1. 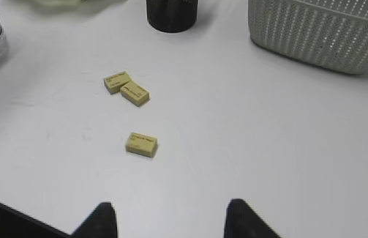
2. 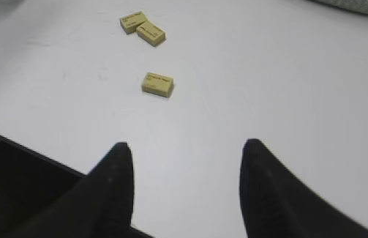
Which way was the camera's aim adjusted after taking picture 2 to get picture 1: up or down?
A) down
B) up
B
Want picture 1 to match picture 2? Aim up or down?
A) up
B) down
B
